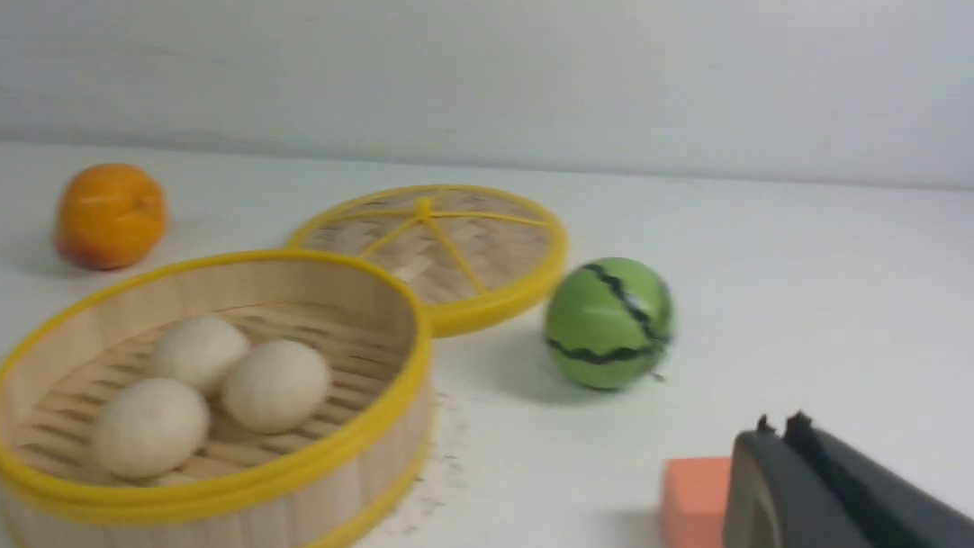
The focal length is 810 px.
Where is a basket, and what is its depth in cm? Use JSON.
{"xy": [226, 486], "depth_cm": 33.0}
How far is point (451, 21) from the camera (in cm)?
73.5
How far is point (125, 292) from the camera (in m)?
0.484
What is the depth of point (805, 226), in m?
0.626
